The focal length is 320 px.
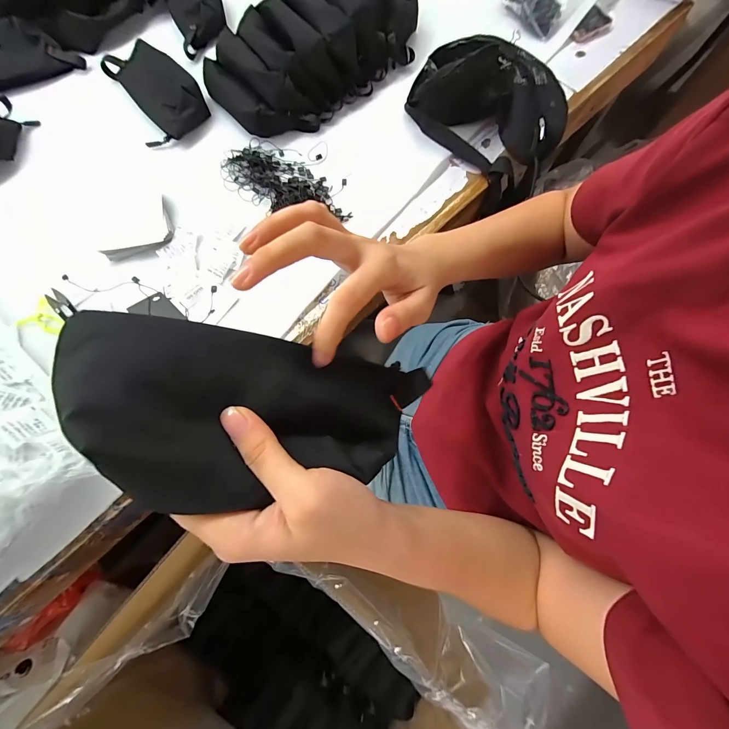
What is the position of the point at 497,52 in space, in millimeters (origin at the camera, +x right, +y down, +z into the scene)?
(184, -431, 440)

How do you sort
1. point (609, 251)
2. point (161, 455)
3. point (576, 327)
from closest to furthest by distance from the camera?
point (161, 455) → point (576, 327) → point (609, 251)

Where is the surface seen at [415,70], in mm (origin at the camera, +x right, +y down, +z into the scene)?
(90, -517, 560)

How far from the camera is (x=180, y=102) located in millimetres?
500

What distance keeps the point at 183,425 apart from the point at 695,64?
2.42 metres

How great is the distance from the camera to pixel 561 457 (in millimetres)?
205

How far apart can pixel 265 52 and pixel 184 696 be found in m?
1.24

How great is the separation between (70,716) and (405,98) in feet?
3.84

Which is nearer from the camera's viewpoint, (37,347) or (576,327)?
(576,327)

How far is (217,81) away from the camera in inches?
20.03

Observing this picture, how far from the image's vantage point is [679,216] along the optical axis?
0.20 meters

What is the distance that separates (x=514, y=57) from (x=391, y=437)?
56.1 centimetres

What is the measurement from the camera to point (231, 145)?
518mm

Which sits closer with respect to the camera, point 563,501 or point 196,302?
point 563,501

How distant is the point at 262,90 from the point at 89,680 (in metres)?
0.96

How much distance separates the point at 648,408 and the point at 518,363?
0.09 metres

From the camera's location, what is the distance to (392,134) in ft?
1.76

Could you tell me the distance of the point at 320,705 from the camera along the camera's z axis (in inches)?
29.77

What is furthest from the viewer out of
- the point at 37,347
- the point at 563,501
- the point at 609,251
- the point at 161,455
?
the point at 37,347

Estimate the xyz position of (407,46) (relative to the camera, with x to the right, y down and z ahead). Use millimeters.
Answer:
(74, -545, 545)

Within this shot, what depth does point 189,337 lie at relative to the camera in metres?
0.17

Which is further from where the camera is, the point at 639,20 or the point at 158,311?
the point at 639,20

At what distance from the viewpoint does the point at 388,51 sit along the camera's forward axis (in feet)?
1.76
